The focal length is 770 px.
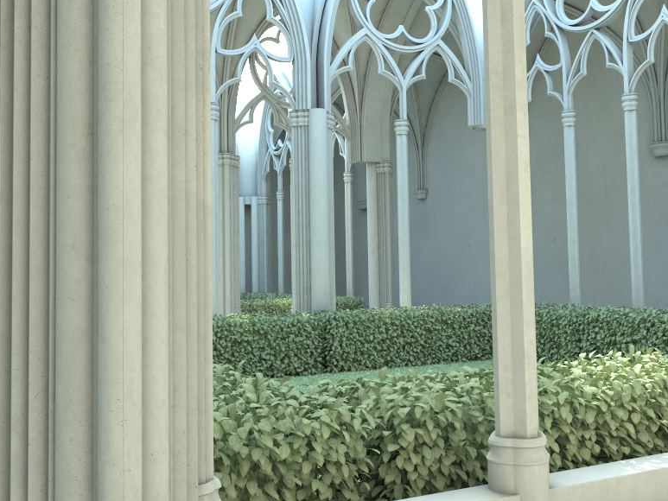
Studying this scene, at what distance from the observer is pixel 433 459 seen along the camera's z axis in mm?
3403

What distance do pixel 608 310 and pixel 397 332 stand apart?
10.2ft

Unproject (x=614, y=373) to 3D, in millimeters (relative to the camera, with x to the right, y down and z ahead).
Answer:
(1489, 652, 4053)

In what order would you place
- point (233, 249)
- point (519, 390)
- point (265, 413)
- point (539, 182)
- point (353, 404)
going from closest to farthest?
point (519, 390) → point (265, 413) → point (353, 404) → point (233, 249) → point (539, 182)

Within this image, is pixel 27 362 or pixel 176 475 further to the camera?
pixel 176 475

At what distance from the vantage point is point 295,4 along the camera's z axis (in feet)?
39.0

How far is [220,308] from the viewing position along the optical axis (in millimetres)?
15987

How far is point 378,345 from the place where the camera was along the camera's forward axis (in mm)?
11272

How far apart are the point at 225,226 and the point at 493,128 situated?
1315cm

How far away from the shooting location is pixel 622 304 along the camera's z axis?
54.9 ft

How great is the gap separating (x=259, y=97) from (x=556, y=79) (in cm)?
735

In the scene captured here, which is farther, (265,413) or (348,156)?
(348,156)

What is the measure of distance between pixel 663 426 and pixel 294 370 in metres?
7.16

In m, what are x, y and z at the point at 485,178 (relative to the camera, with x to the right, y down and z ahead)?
(4.20, -2.00, 21.12)

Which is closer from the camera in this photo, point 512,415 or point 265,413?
point 512,415

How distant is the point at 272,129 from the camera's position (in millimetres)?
25013

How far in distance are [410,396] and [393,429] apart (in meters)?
0.17

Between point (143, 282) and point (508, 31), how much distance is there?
6.11 ft

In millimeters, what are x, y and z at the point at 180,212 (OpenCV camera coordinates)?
(-496, -125, 2483)

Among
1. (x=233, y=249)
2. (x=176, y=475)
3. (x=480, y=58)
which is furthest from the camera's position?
(x=233, y=249)

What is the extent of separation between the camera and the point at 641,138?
53.2 ft

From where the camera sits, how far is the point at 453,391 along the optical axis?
3.92 metres

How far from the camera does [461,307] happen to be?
12.2 m
